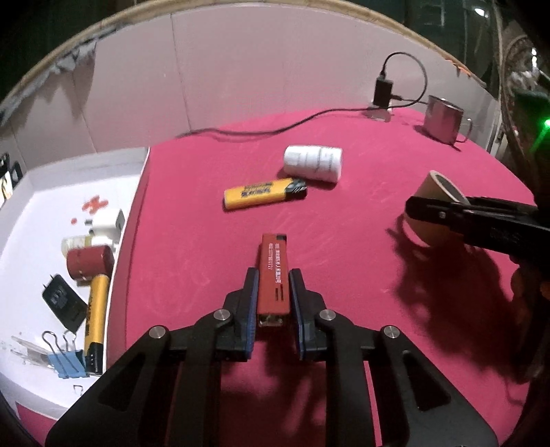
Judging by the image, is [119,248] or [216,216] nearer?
[119,248]

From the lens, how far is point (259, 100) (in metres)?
0.369

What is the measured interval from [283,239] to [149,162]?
0.679 feet

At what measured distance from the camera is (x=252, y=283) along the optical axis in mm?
102

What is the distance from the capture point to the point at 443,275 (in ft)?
0.444

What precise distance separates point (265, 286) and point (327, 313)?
3.8 centimetres

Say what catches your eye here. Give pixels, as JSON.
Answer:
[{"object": "white tray", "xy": [31, 206]}]

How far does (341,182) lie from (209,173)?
159mm

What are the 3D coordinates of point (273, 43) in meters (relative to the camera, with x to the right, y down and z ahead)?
(0.003, -0.346, 0.292)

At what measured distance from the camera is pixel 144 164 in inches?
8.22

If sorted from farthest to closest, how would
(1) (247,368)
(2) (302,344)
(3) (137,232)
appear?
1. (3) (137,232)
2. (1) (247,368)
3. (2) (302,344)

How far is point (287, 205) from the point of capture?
0.666 ft

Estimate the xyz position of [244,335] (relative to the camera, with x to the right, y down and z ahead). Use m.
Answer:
(-0.010, 0.040, 0.069)

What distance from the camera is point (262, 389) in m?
0.097

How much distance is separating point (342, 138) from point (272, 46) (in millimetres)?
228

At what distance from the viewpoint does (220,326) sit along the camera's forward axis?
7.1 cm

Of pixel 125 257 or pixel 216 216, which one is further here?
pixel 216 216

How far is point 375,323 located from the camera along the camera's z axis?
120 mm
